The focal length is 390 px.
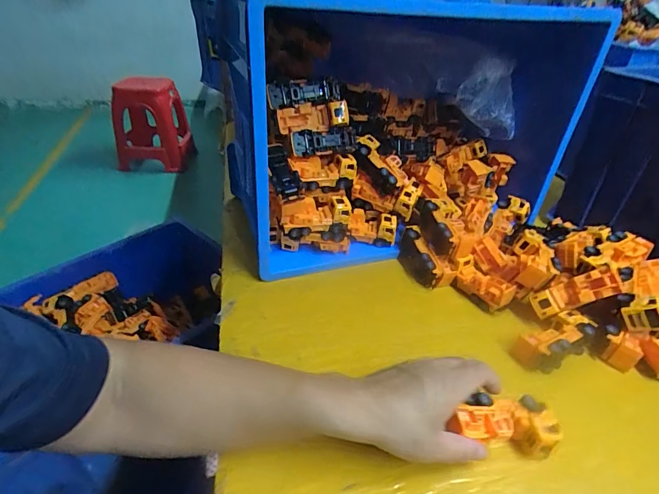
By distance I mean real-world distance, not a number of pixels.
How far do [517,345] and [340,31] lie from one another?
0.49 meters

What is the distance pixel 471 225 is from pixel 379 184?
165mm

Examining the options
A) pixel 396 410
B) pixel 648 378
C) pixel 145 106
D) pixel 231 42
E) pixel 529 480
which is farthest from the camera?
pixel 145 106

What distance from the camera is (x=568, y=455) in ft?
1.23

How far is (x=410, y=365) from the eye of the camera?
1.158 ft

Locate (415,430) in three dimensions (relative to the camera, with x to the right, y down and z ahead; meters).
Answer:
(0.069, 0.148, 0.314)

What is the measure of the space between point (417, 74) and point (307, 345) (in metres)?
0.45

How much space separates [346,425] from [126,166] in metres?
2.71

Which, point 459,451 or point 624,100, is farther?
point 624,100

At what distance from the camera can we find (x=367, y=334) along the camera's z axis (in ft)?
1.62

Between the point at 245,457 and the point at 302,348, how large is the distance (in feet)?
0.46

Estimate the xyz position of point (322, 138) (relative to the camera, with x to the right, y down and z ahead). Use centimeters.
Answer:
(-0.9, -15.3, 54.9)

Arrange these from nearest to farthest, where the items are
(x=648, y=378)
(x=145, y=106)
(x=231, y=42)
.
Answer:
(x=648, y=378), (x=231, y=42), (x=145, y=106)

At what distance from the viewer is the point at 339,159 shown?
22.52 inches

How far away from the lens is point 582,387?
0.45 meters

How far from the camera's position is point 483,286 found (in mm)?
521

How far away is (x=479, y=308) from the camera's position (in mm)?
539

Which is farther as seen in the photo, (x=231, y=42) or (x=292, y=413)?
(x=231, y=42)

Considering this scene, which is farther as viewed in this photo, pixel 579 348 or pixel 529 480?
pixel 579 348

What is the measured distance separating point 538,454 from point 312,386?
0.23 m

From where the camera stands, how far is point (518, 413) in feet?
1.22

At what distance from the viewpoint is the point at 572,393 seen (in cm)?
43.5

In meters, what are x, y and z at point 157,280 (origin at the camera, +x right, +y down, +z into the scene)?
(-0.427, 0.083, 0.964)
